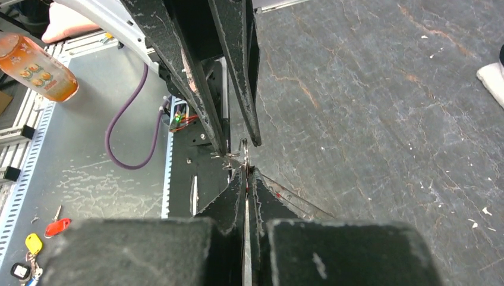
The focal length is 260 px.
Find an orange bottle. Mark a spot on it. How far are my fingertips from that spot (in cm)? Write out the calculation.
Where the fingertips would meet: pixel (248, 172), depth: about 15.0 cm
Orange bottle: pixel (27, 62), depth: about 54.2 cm
Forward = object depth - fingertip depth = 54.2 - 15.0 = 39.2 cm
Right of the fingertips: about -47.4 cm
Down from the fingertips: about -18.9 cm
Distance = sqrt(forward^2 + right^2 + down^2) = sqrt(39.2^2 + (-47.4)^2 + (-18.9)^2) = 64.3 cm
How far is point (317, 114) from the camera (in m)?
0.46
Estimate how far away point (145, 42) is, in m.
0.38
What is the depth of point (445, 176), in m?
0.36
